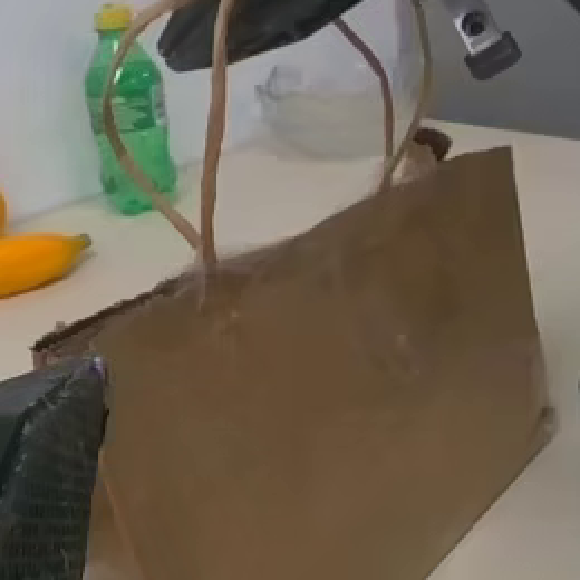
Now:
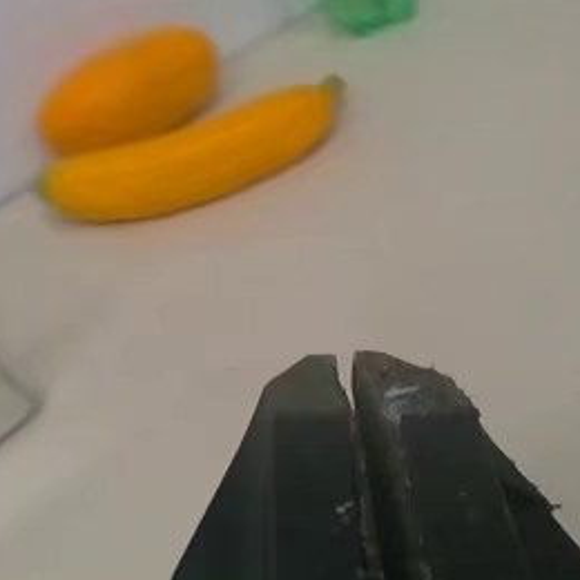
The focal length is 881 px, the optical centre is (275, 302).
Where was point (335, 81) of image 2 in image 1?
[84, 238]
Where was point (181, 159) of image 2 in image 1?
out of view
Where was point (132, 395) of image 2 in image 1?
out of view
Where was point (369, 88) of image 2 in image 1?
[112, 249]
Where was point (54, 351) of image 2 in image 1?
out of view
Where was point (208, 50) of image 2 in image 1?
out of view
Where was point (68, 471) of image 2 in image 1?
out of view
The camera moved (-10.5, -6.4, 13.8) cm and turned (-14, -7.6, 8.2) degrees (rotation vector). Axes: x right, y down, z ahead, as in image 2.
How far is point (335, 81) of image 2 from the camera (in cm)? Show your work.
Same point in image 1: (84, 238)
Lens distortion: small
Corrected for the turn = (84, 238) rotated by (14, 7.6, -8.2) degrees = (175, 38)
Shift in x = 175 - 335 = -160 px
Pixels from centre = 175 - 275 = -100 px
Depth = (focal length * move right - pixels from centre * move ahead) / shift = (881 * (-10.5) - (-100) * 13.8) / (-160) = (-9250.5 - (-1380)) / (-160) = -7870.5 / (-160) = 49.2 cm
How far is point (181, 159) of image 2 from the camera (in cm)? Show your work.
Same point in image 1: out of view, so can't triangulate
Depth: about 45.1 cm
